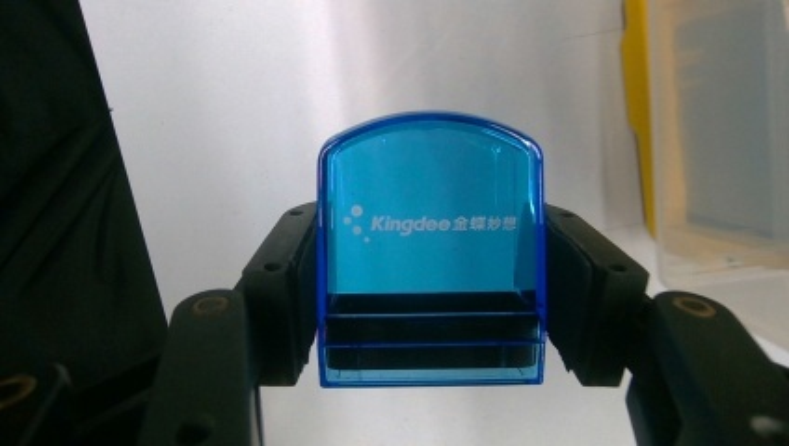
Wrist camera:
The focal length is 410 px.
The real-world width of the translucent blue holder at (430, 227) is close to 4.8 cm.
